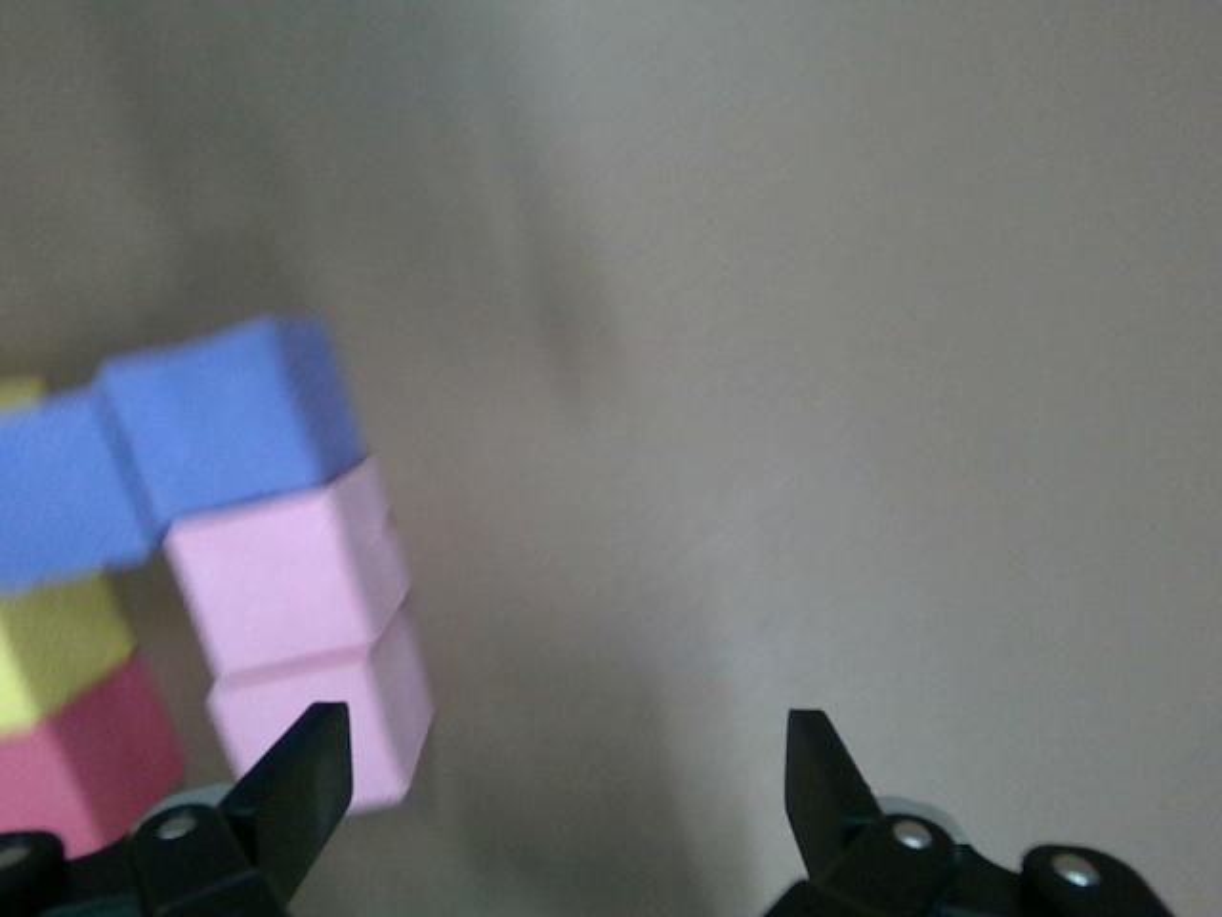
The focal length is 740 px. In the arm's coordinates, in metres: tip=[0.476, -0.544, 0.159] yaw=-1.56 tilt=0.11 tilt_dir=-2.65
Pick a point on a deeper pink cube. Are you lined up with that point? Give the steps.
Deeper pink cube: at (96, 765)
Going straight down, the gripper lands at: (573, 538)
Error right in the image ≈ -0.191 m
Error up in the image ≈ -0.074 m
Image right, in the arm's axes = (cos(yaw), sin(yaw)) = (cos(-1.56), sin(-1.56)) = (0.011, -1.000)
Image up, in the arm's axes = (-sin(yaw), cos(yaw)) = (1.000, 0.011)
Move = error right × image right + error up × image up = -0.191 × (0.011, -1.000) + (-0.074) × (1.000, 0.011) = (-0.076, 0.190) m
Target = tip + move = (0.476, -0.544) + (-0.076, 0.190) = (0.400, -0.354) m
Distance to move = √((-0.076)² + 0.190²) = 0.205 m
Lined up (within 0.02 m)? 0.205 ≥ 0.02, so no
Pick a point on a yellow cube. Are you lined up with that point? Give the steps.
Yellow cube: at (65, 635)
Going straight down, the gripper lands at: (573, 538)
Error right in the image ≈ -0.204 m
Error up in the image ≈ -0.025 m
Image right, in the arm's axes = (cos(yaw), sin(yaw)) = (cos(-1.56), sin(-1.56)) = (0.011, -1.000)
Image up, in the arm's axes = (-sin(yaw), cos(yaw)) = (1.000, 0.011)
Move = error right × image right + error up × image up = -0.204 × (0.011, -1.000) + (-0.025) × (1.000, 0.011) = (-0.027, 0.204) m
Target = tip + move = (0.476, -0.544) + (-0.027, 0.204) = (0.449, -0.340) m
Distance to move = √((-0.027)² + 0.204²) = 0.206 m
Lined up (within 0.02 m)? 0.206 ≥ 0.02, so no
